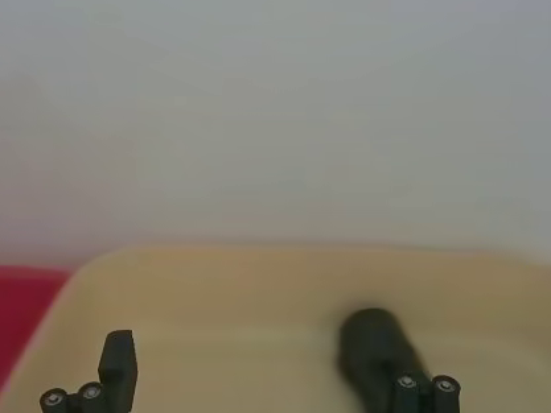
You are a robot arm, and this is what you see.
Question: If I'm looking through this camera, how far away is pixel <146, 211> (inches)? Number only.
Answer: 14.7

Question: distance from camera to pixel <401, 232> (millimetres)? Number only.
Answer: 367

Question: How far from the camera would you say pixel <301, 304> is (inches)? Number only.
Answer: 15.1

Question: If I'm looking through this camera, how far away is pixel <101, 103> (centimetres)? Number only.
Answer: 33.5

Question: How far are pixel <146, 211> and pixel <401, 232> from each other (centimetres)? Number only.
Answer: 18.1

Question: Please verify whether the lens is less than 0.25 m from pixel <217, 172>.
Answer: no

